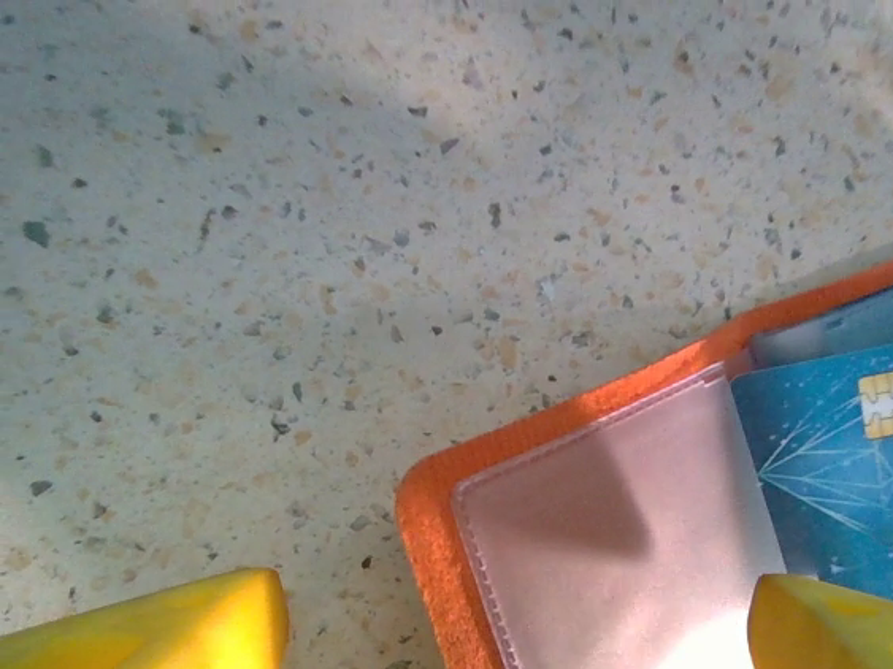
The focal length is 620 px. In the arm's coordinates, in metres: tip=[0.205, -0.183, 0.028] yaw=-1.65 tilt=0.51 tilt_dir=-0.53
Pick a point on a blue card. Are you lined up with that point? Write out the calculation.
Blue card: pixel (882, 447)
Going straight down, the gripper lands at: (495, 574)
Offset right in the image ≈ 0.066 m
Offset up in the image ≈ 0.021 m
Image right, in the arm's axes = (cos(yaw), sin(yaw)) = (cos(-1.65), sin(-1.65)) = (-0.079, -0.997)
Image up, in the arm's axes = (-sin(yaw), cos(yaw)) = (0.997, -0.079)
Move = offset right * image right + offset up * image up = 0.066 * (-0.079, -0.997) + 0.021 * (0.997, -0.079) = (0.016, -0.067) m
New position = tip + move = (0.205, -0.183) + (0.016, -0.067) = (0.221, -0.250) m
Distance to move = sqrt(0.016^2 + (-0.067)^2) = 0.069 m
Lined up (within 0.02 m)? 0.069 >= 0.02, so no
